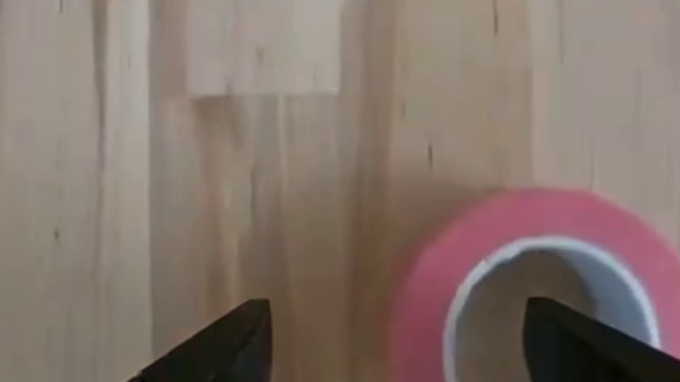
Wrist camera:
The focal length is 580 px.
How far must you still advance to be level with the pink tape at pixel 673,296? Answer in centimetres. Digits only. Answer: 0.6
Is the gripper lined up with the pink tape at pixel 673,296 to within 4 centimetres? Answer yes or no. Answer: No.
